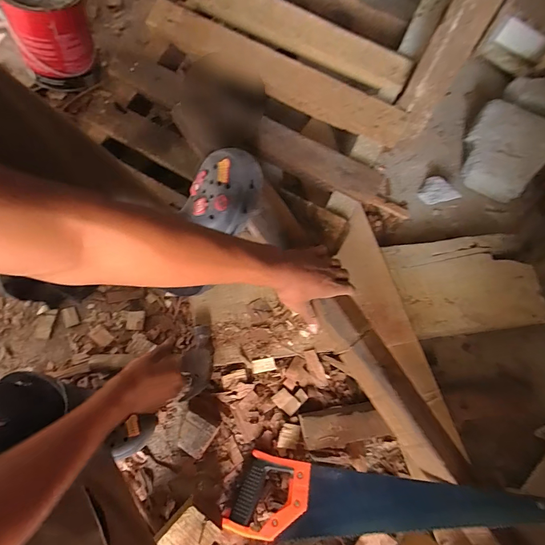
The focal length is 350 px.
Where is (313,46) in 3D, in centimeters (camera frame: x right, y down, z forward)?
(7.3, -40.5, 65.6)

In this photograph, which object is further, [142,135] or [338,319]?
[142,135]

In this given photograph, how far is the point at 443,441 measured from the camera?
0.48 m

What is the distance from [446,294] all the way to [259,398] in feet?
1.31

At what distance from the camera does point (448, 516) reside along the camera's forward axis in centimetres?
44.4

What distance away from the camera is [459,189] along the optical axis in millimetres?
786

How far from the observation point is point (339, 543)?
534 millimetres

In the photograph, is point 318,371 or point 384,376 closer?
point 384,376

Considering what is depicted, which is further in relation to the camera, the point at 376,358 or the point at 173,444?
the point at 173,444

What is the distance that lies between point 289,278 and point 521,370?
20.31 inches

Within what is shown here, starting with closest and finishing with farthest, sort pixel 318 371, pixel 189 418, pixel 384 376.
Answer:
pixel 384 376, pixel 189 418, pixel 318 371

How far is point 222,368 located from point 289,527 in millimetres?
261

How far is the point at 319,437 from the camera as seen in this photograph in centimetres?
56.3

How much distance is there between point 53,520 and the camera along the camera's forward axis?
0.36m

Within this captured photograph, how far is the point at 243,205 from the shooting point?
0.51 metres

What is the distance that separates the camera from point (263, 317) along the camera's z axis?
2.071 feet

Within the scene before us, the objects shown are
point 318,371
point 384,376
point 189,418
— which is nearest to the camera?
point 384,376

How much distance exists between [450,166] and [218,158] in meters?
0.57

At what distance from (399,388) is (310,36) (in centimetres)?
62.3

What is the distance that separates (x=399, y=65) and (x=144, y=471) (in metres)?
0.81

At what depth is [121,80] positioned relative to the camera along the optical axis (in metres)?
0.69

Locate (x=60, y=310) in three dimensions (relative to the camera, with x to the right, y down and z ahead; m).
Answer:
(-0.402, 0.072, 0.642)

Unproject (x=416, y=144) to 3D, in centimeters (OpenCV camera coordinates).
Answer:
(33.0, -29.2, 83.0)
